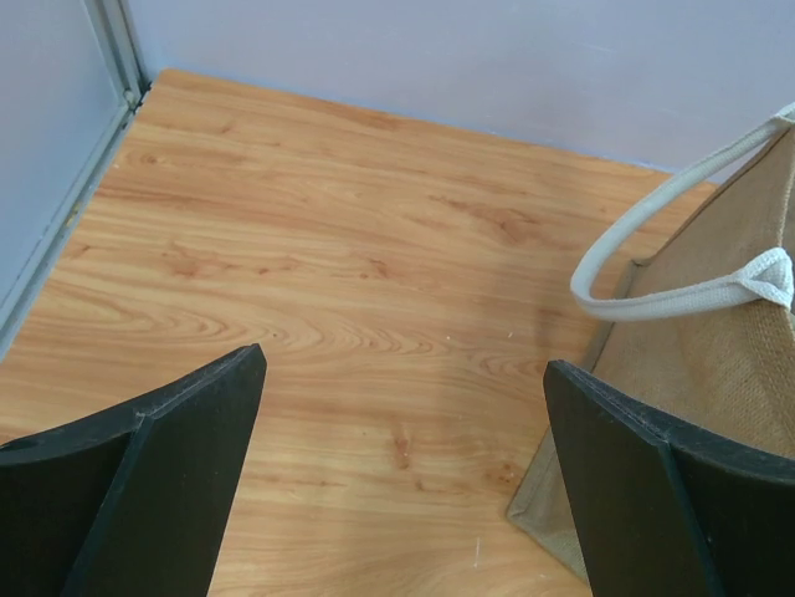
In the camera view, which horizontal direction from the gripper is the tan-brown burlap canvas bag at (697, 341) in? Right.
Should the gripper translate right or left in the image frame to increase separation from the white strap at (765, 279)? Left.
Would a 6.6 centimetres forward shift leave the gripper's fingertips short of the tan-brown burlap canvas bag at (697, 341)? Yep.
